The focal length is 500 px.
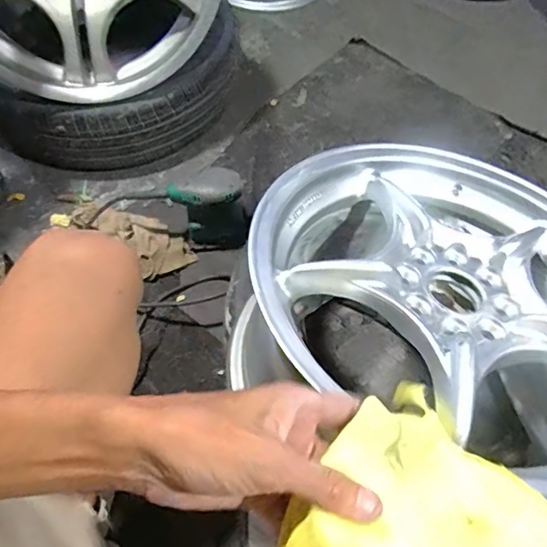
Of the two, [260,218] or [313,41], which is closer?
[260,218]

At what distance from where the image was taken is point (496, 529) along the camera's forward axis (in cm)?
30.6

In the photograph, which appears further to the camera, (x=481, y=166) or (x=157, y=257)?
(x=157, y=257)

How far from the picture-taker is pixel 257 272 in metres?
0.43

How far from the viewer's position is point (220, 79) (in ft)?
3.13

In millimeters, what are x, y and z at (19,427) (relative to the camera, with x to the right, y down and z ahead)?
(-135, 82, 264)

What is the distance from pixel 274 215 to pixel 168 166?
58.8 cm

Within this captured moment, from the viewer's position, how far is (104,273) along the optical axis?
0.38 m

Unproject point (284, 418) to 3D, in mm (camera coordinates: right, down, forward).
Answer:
(6, 79, 272)

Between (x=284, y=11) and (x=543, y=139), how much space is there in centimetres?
66.4

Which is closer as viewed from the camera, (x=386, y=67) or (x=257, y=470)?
(x=257, y=470)

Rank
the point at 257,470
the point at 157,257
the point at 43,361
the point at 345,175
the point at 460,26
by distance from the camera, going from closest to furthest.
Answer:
the point at 257,470, the point at 43,361, the point at 345,175, the point at 157,257, the point at 460,26

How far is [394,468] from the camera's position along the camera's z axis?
291 mm

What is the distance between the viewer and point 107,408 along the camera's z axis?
0.26 metres

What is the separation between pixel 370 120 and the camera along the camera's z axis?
1084 mm

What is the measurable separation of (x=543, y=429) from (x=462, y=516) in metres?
0.32

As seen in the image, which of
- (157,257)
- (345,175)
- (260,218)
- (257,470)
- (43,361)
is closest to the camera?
(257,470)

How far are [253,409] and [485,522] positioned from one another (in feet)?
0.55

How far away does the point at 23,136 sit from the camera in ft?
3.08

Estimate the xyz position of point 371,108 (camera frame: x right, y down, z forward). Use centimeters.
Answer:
(21.6, -36.4, 109.6)

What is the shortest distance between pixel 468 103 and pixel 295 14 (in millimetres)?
472

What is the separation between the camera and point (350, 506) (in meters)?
0.25

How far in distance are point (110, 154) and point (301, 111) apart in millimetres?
414
